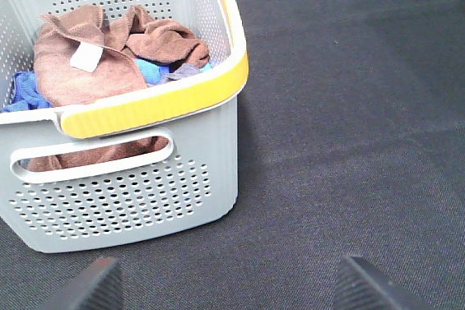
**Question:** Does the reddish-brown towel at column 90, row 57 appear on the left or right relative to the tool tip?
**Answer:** left

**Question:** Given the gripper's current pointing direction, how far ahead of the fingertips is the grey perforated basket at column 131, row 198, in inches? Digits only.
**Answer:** 9.3

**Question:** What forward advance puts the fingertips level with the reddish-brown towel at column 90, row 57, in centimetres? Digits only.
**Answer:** 38.4

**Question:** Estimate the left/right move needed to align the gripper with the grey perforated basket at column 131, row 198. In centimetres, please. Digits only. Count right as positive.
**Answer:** -8.3

